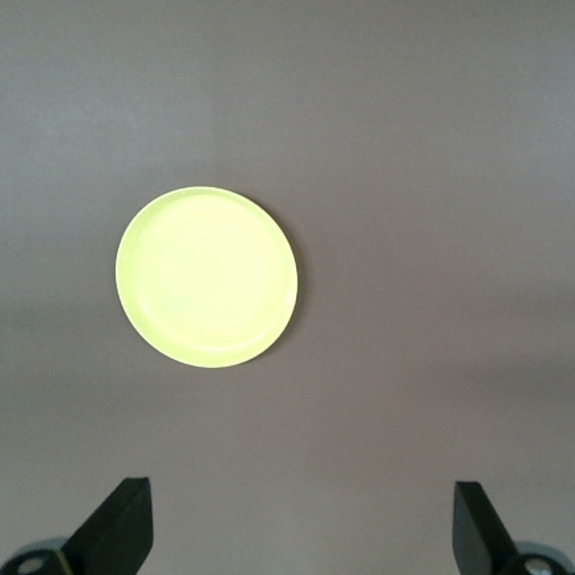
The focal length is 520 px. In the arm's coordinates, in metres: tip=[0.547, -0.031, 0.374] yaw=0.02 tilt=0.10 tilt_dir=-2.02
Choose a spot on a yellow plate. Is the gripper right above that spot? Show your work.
Yellow plate: at (203, 268)
Going straight down, the gripper lands at: (343, 291)
Gap right in the image ≈ -0.144 m
Gap up in the image ≈ 0.026 m
Image right, in the arm's axes = (cos(yaw), sin(yaw)) = (cos(0.02), sin(0.02)) = (1.000, 0.020)
Image up, in the arm's axes = (-sin(yaw), cos(yaw)) = (-0.020, 1.000)
Move = gap right · image right + gap up · image up = -0.144 · (1.000, 0.020) + 0.026 · (-0.020, 1.000) = (-0.145, 0.023) m
Goal = tip + move = (0.547, -0.031) + (-0.145, 0.023) = (0.402, -0.008) m
Length of the move = √((-0.145)² + 0.023²) = 0.147 m
Lined up (within 0.02 m)? 0.147 ≥ 0.02, so no
